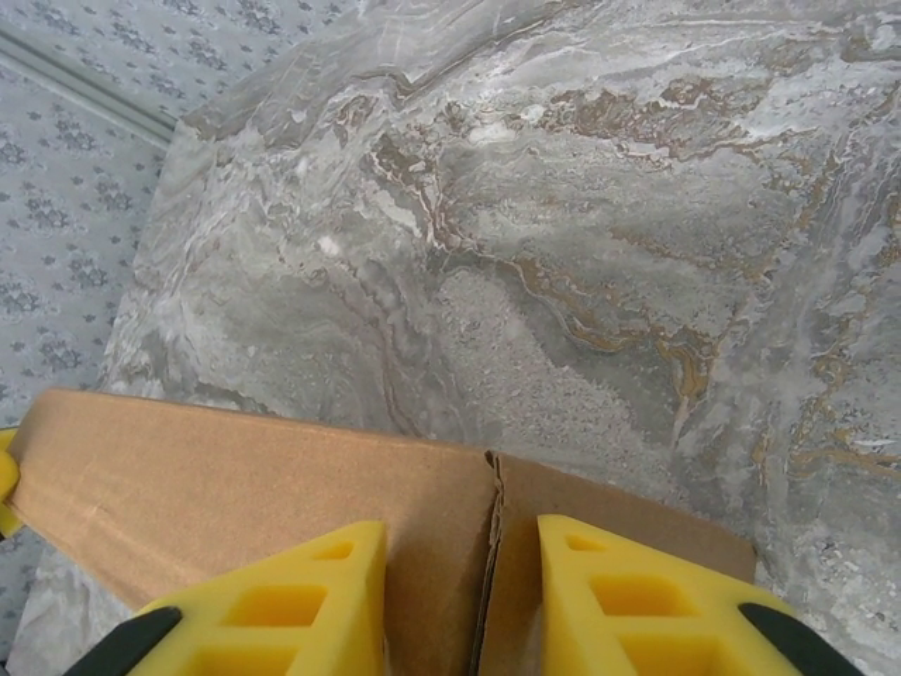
How far past the fingertips, in the pointing direction, is the cardboard at (x=164, y=496), in centimeters? No need to be exact.
5 cm
Should you shift left or right to be lined up with the cardboard at (x=164, y=496)?
left
